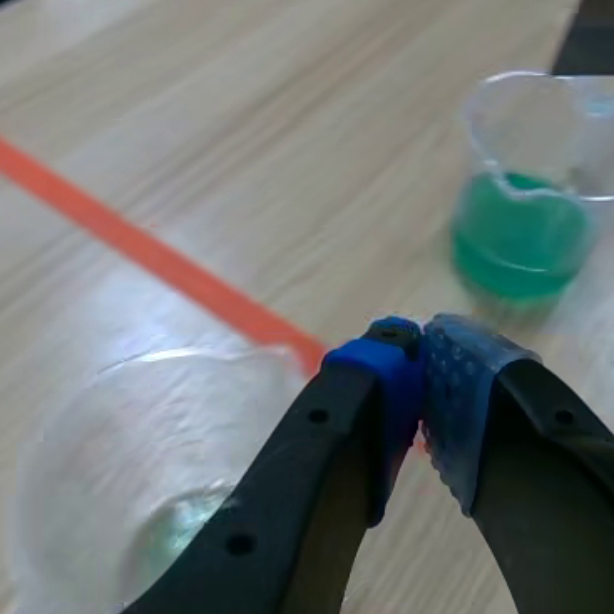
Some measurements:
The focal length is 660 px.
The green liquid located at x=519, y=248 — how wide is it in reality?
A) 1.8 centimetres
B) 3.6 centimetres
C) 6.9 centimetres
C
